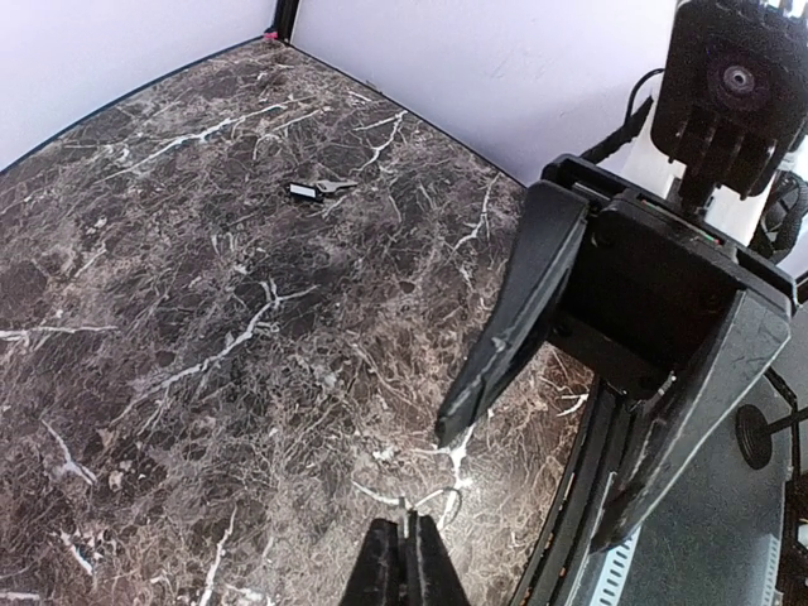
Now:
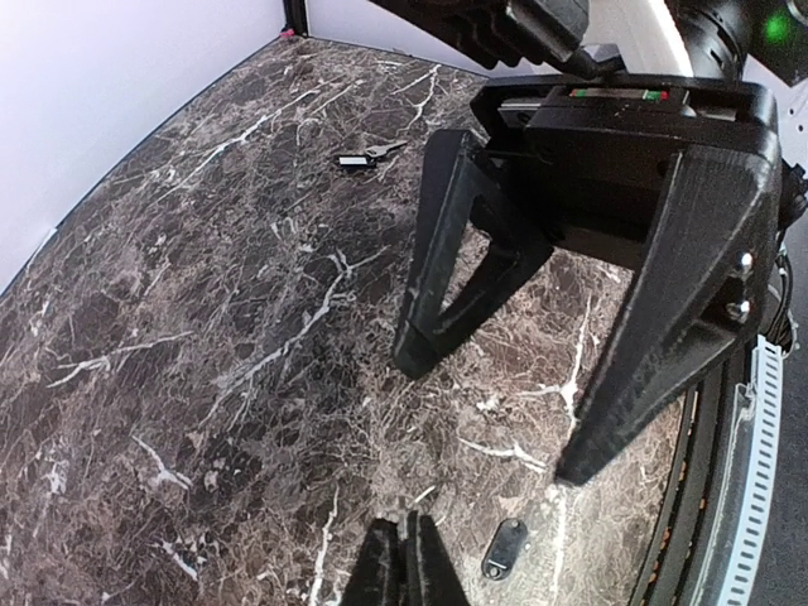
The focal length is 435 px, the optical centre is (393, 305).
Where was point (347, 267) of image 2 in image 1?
[276, 297]
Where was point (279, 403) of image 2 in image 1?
[191, 417]
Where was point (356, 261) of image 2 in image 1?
[285, 294]
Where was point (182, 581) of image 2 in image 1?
[77, 573]
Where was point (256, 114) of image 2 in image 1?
[221, 114]
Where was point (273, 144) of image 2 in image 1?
[230, 152]
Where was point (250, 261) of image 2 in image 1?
[185, 269]
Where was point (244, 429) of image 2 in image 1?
[153, 437]
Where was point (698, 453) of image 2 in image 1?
[566, 528]
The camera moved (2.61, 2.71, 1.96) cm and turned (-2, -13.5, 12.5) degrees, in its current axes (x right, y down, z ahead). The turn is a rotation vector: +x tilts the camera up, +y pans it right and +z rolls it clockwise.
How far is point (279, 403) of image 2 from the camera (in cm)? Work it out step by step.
Same point in image 1: (191, 417)
Lens distortion: too large to triangulate
Depth by eye ≈ 32.5 cm
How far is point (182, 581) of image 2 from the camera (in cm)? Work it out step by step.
Same point in image 1: (77, 573)
Lens distortion: too large to triangulate
Depth by eye ≈ 25.0 cm
